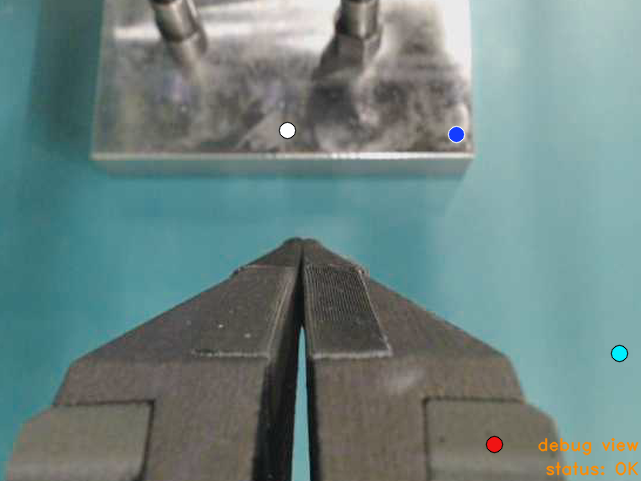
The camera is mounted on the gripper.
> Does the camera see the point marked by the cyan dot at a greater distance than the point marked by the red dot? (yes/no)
Yes
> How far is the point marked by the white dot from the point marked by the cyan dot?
~0.157 m
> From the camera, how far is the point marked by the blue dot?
~0.292 m
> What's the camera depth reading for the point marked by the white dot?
~0.295 m
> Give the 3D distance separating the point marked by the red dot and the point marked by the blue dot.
~0.230 m
